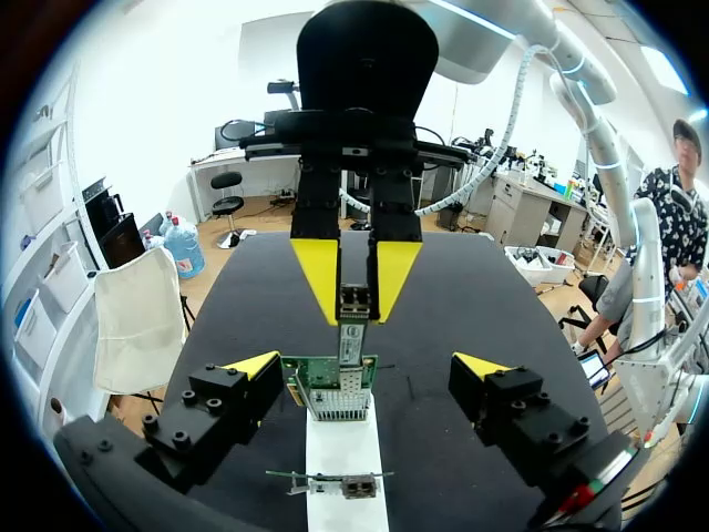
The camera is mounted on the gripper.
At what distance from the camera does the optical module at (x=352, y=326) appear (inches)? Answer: The depth is 4.7 inches.
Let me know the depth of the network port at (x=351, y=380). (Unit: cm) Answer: Looks like 15.7 centimeters.
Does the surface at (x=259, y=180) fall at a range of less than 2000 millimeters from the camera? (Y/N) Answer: N.
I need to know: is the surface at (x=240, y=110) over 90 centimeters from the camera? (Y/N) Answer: Y.
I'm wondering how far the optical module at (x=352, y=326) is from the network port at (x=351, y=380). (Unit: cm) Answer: That's roughly 6.3 centimeters.
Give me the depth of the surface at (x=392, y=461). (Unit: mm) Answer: I'd say 192 millimeters.
